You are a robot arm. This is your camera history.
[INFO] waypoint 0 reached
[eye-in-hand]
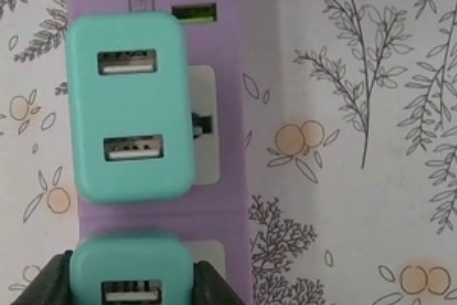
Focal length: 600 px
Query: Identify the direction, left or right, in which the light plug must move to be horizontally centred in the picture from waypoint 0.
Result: right
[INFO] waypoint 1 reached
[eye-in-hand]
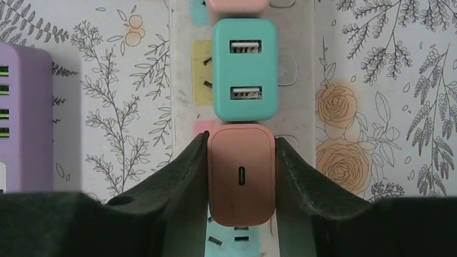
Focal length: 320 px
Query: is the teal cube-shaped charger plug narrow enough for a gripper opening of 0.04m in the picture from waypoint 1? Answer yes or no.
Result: yes
